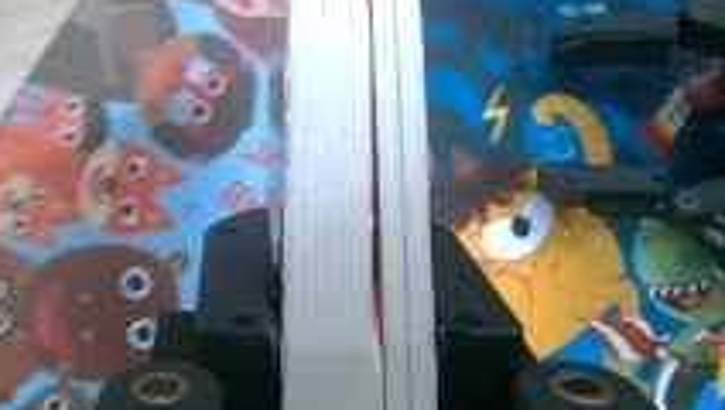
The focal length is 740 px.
Query: Roughly how far is the surface at (39, 333) from the surface at (654, 206) in the actual scene? [cm]
Result: about 20.5 centimeters
Query: Identify whichever of the surface at (251, 271) and the surface at (39, 333) lies farther from the camera.
Result: the surface at (39, 333)
Query: How far apart are the surface at (251, 271) and the surface at (340, 25) in real space, point to point? [cm]
Result: about 3.3 centimeters
